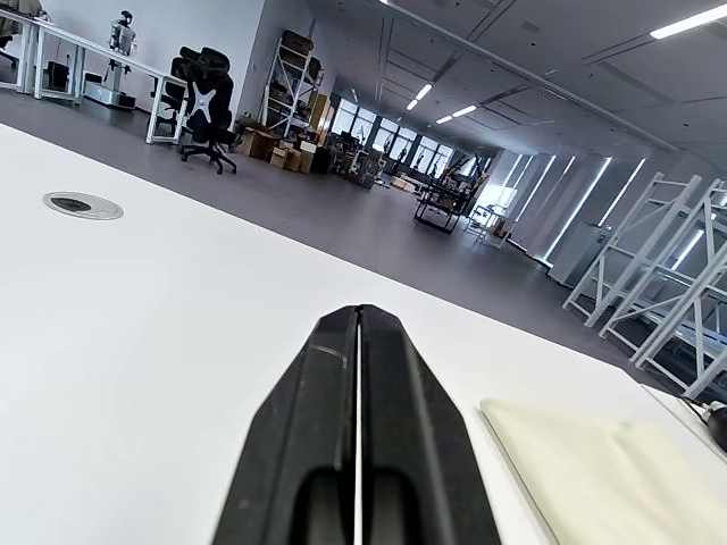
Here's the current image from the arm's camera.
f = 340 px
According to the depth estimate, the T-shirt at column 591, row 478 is 25 centimetres from the camera.
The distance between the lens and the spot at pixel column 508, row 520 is 19 centimetres.
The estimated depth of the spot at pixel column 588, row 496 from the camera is 23 centimetres.
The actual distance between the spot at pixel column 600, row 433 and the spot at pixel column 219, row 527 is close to 37 centimetres.
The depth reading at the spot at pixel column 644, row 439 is 34 centimetres.
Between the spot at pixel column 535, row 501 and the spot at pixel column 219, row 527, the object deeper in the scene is the spot at pixel column 535, row 501.
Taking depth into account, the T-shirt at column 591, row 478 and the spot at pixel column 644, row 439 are 14 centimetres apart.
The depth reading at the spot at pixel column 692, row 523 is 24 centimetres.
